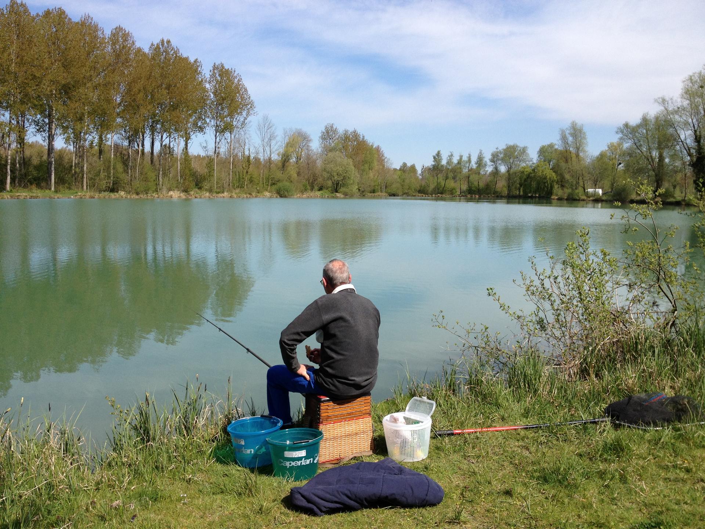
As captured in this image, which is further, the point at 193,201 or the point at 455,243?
the point at 193,201

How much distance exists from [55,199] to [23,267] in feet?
74.8

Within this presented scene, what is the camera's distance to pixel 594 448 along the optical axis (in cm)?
325

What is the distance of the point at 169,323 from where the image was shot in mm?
7656

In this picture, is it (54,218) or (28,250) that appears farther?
(54,218)

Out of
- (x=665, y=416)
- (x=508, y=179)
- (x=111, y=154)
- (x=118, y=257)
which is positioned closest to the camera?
(x=665, y=416)

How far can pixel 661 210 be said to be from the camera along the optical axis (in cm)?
3391

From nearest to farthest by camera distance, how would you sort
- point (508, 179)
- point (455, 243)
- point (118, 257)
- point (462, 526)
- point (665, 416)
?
point (462, 526)
point (665, 416)
point (118, 257)
point (455, 243)
point (508, 179)

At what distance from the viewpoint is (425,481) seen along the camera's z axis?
9.33 ft

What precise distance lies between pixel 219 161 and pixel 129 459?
167 feet

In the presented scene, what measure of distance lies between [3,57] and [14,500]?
3282 cm

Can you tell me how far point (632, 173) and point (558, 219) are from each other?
27935 mm

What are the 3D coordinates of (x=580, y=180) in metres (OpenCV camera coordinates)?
(27.20, -9.96, 63.53)

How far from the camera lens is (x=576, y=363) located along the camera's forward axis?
4766mm

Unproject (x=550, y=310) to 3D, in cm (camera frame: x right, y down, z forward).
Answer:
(264, 62, 711)

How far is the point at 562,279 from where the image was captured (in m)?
5.52

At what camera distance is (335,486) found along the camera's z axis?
2775 mm

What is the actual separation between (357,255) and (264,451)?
36.1 ft

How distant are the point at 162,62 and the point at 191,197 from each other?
10.4m

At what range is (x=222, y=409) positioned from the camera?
457 centimetres

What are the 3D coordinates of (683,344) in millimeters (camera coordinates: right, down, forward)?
(3033, 735, 4883)

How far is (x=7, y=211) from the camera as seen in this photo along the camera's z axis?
22.2m

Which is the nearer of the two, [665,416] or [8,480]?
[8,480]
